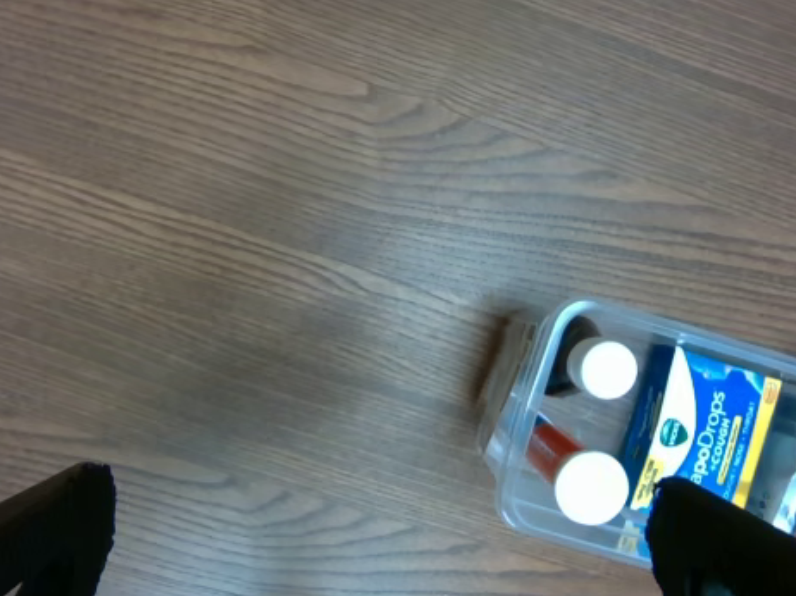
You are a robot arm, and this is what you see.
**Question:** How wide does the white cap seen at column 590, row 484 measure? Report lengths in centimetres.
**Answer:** 3 centimetres.

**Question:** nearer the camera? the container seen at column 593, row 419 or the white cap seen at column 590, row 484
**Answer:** The white cap.

